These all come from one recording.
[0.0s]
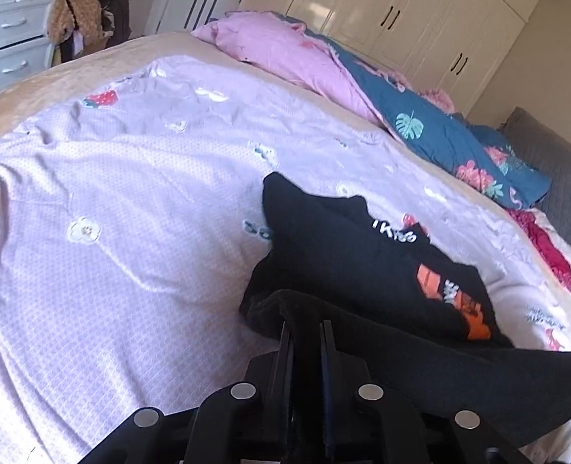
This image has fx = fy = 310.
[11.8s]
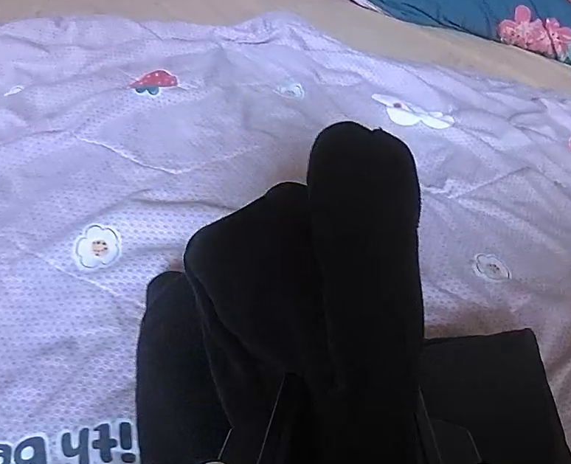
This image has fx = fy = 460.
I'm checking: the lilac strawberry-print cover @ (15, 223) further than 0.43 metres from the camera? No
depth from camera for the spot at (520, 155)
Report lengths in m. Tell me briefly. Around 0.462 metres.
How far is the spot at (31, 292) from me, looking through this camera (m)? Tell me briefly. About 0.261 metres from the camera.
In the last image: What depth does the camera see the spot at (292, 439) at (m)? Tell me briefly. Around 0.091 metres.
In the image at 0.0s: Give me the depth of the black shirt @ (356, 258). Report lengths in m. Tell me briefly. 0.354 metres, roughly.
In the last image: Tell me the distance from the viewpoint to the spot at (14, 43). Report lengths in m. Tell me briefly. The spot at (14, 43) sits about 0.424 metres away.
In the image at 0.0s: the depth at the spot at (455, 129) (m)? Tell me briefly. 1.083 metres, roughly.
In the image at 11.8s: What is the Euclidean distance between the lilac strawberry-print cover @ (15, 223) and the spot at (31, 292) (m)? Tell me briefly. Around 0.064 metres, point to point.
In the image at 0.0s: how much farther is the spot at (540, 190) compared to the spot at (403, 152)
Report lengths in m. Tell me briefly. Around 0.300 metres, I think.
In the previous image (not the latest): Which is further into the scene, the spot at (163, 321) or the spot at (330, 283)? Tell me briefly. The spot at (330, 283) sits farther back.
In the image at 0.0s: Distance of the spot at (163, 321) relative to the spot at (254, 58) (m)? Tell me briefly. About 1.179 metres apart.
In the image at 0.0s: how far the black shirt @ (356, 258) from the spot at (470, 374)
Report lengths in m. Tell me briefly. roughly 0.209 metres
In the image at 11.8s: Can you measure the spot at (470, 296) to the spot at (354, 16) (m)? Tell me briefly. Straight line: 0.613 metres.
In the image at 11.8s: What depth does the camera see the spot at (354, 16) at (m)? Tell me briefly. That's 0.747 metres.
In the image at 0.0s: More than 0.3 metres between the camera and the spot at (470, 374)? No
